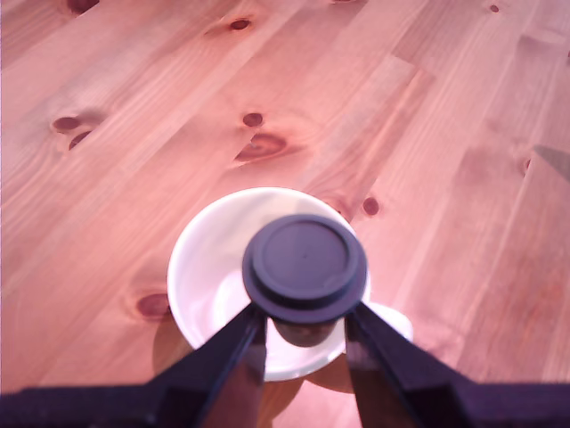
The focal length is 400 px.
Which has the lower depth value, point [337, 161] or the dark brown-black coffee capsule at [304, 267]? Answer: dark brown-black coffee capsule at [304, 267]
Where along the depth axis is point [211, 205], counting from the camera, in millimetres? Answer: 174
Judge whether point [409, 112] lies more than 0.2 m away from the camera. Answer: Yes.
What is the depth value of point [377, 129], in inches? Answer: 12.2
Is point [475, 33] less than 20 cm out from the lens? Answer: No.
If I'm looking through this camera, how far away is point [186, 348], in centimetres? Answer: 22.1
